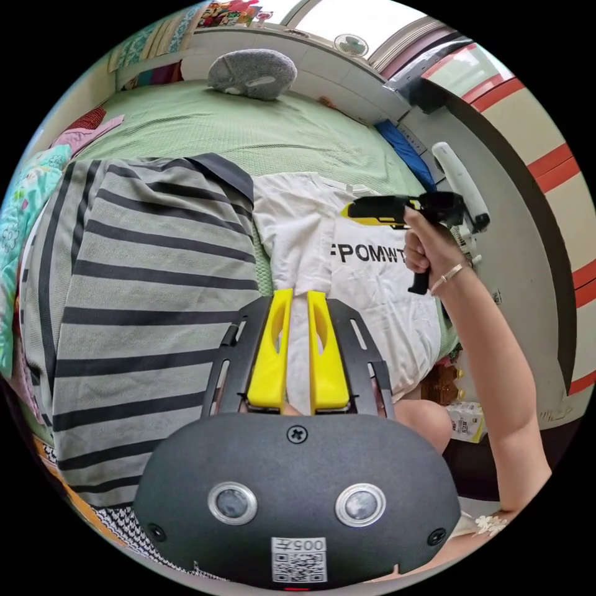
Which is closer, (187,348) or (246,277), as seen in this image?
(187,348)

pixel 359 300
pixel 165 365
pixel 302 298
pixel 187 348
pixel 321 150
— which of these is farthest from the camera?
pixel 321 150

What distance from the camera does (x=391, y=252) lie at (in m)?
0.526

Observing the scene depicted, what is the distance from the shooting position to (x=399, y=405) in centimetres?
46.1

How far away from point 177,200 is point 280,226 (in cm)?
24.2

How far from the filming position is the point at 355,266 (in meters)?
0.456

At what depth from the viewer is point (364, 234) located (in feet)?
1.635

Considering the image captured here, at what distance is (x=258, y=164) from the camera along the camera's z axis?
40.4cm

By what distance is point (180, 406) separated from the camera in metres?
0.134

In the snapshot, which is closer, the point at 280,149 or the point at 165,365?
the point at 165,365

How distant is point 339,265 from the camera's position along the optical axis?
438mm

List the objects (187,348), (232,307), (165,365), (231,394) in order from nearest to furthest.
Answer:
(231,394) → (165,365) → (187,348) → (232,307)

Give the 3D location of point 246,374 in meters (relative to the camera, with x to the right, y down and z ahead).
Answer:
(-0.023, 0.031, 0.070)

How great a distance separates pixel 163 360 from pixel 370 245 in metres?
0.553

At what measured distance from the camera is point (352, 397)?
6.4 centimetres

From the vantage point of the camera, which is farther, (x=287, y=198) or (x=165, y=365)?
(x=287, y=198)

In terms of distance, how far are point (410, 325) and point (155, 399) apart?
0.624 metres

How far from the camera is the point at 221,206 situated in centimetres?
21.8

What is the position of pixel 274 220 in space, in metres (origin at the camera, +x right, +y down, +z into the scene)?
(-0.058, -0.183, 0.366)

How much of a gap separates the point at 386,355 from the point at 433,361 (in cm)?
32.0

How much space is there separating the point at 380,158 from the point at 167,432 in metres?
1.401

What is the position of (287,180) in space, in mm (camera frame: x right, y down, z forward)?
(-34, -340, 422)

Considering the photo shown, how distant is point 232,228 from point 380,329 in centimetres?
42.1
